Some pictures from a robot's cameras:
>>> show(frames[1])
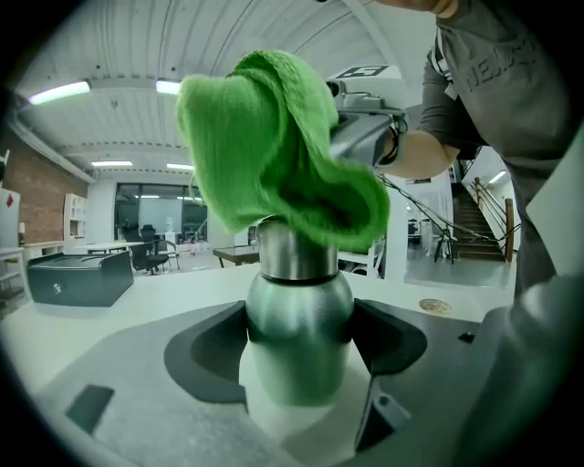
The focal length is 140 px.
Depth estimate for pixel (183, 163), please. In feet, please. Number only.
9.1

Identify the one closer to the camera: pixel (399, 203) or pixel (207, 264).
pixel (399, 203)

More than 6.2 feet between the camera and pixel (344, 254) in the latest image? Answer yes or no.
No

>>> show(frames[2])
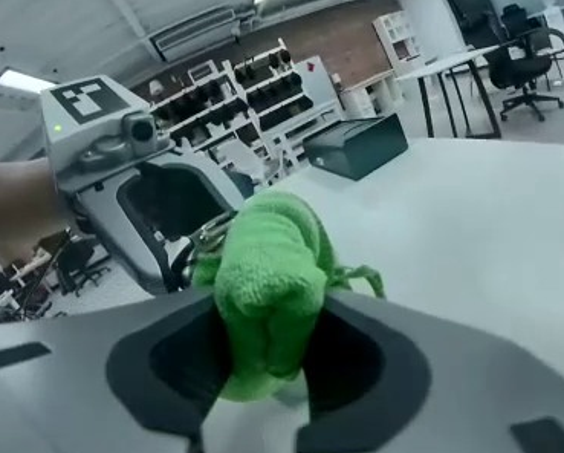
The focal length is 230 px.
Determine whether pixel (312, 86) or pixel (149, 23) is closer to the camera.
pixel (149, 23)

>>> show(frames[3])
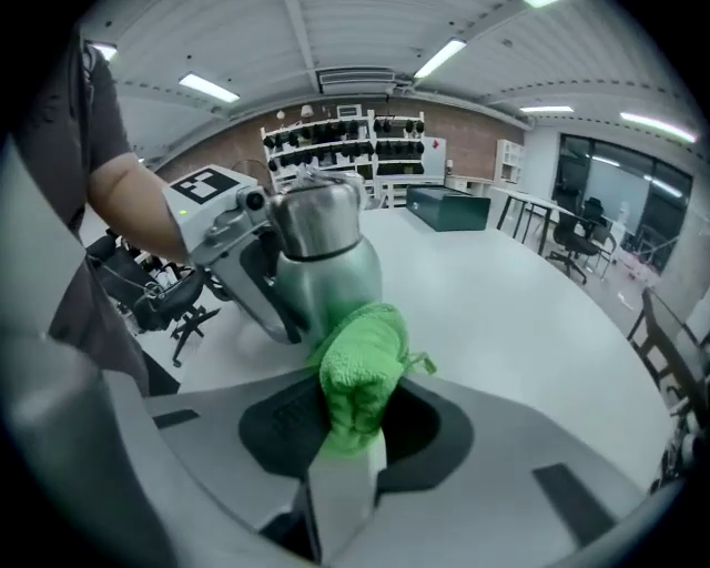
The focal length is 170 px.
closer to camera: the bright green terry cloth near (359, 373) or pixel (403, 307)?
bright green terry cloth near (359, 373)

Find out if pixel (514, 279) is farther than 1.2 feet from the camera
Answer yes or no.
No

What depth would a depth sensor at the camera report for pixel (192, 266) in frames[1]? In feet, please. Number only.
9.2

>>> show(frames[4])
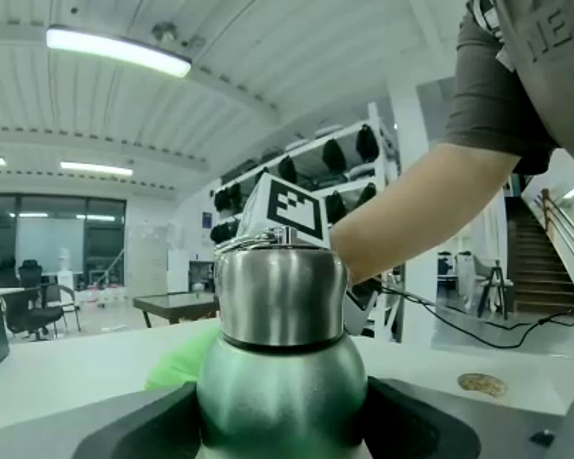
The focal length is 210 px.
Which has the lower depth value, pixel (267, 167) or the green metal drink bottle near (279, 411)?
green metal drink bottle near (279, 411)

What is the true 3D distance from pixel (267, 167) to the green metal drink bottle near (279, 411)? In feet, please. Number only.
7.0

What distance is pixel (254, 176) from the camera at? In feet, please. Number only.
7.3

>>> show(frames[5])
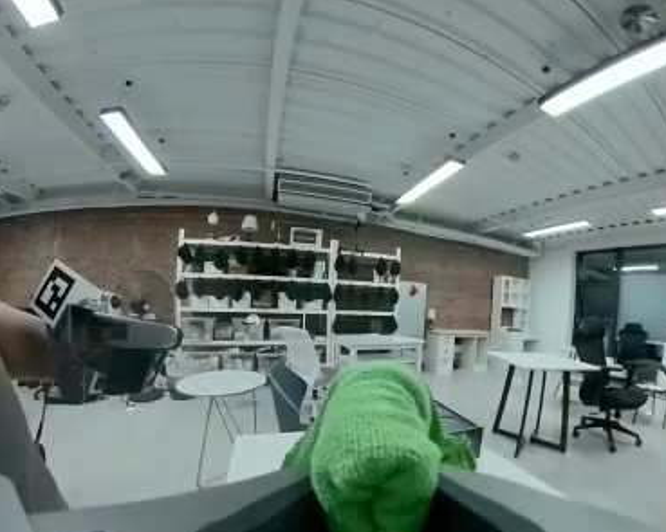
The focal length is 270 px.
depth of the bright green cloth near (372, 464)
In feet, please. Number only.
0.2

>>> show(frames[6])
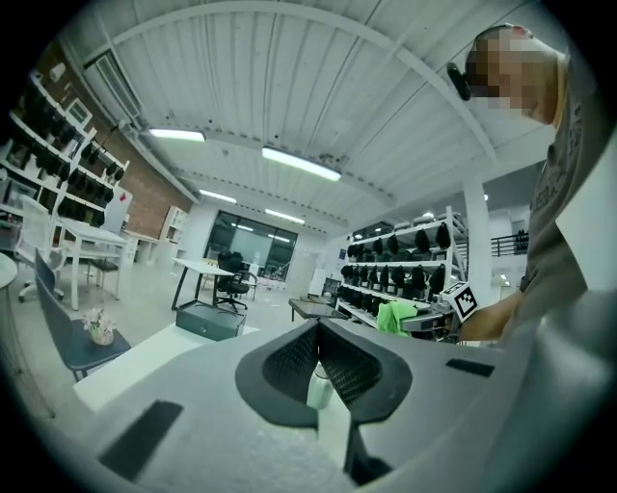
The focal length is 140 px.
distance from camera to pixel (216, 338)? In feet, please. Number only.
1.3

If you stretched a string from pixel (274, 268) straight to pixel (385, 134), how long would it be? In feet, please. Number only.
15.2

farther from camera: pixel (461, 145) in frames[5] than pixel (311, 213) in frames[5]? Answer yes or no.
No

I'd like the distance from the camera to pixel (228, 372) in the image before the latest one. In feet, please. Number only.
5.4

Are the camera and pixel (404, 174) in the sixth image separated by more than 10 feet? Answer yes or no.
No

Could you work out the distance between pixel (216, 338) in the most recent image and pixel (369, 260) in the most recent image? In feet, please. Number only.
8.2

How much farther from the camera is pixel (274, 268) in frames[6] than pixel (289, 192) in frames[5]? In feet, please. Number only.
3.6

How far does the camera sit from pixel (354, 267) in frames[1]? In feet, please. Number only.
5.1

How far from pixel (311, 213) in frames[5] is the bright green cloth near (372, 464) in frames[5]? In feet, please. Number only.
14.7

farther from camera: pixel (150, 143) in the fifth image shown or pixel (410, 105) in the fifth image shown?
pixel (150, 143) in the fifth image shown

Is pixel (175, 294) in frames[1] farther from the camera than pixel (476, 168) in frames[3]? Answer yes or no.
No

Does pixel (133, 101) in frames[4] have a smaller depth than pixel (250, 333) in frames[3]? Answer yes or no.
No

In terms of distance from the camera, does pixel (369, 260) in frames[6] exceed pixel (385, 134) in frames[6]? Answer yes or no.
Yes

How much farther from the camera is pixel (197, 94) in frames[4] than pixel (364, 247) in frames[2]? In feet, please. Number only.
6.9

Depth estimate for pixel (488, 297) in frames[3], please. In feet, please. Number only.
0.6

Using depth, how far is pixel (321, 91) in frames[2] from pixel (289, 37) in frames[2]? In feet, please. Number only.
4.4

